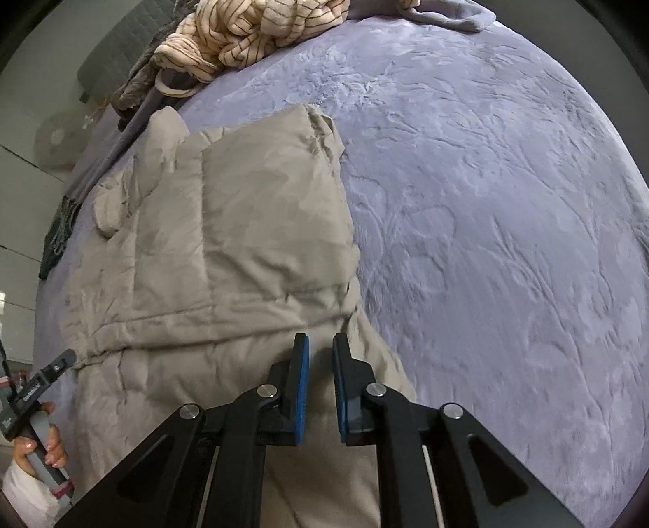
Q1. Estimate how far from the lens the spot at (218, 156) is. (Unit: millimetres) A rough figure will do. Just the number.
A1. 177

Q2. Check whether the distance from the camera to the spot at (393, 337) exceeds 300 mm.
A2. no

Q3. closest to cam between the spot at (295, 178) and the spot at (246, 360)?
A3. spot at (246, 360)

